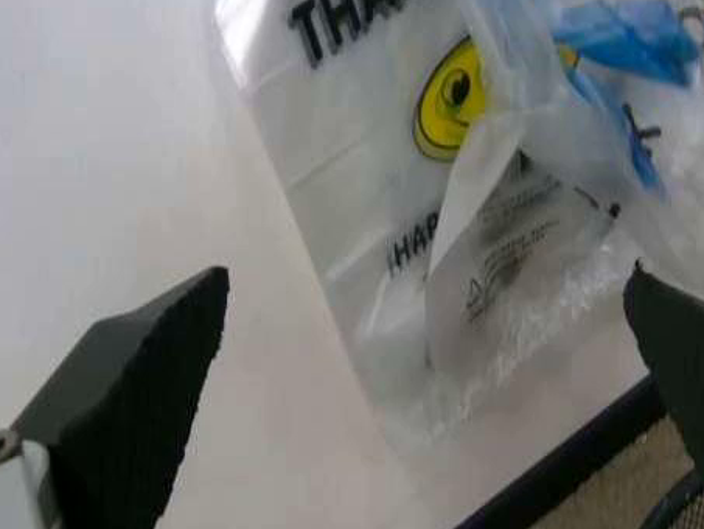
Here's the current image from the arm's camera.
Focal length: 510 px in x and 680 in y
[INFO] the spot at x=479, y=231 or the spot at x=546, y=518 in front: spot at x=479, y=231
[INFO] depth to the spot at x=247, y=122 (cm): 37.8
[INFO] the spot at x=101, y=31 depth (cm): 34.4
